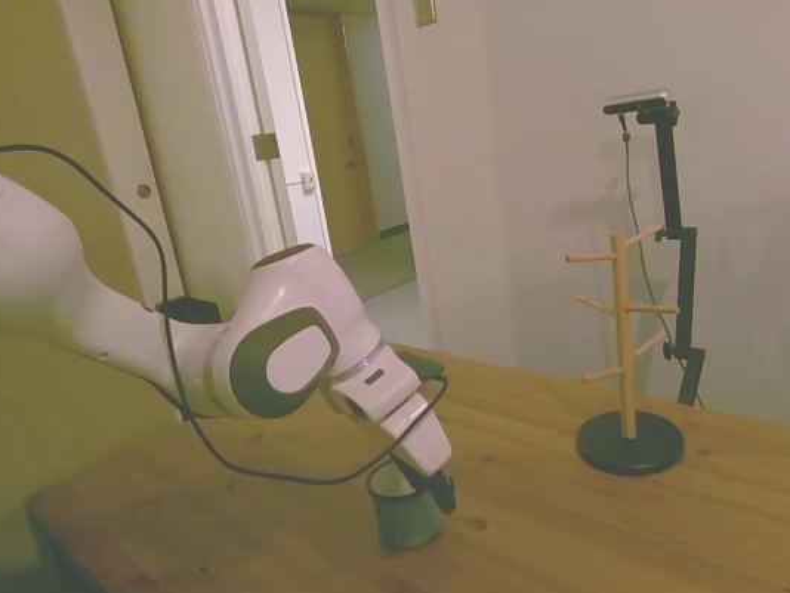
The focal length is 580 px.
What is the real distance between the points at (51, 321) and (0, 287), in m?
0.060
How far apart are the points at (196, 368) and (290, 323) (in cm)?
10.3
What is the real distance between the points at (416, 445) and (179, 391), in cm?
23.6
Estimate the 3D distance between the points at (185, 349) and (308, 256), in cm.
15.0
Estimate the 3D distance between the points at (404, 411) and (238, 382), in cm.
16.0
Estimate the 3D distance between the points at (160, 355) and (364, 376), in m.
0.196
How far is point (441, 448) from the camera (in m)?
0.578
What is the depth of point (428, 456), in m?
0.571
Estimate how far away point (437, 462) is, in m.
0.576
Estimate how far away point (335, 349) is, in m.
0.551
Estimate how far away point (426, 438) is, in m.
0.570
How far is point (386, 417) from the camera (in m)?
0.566
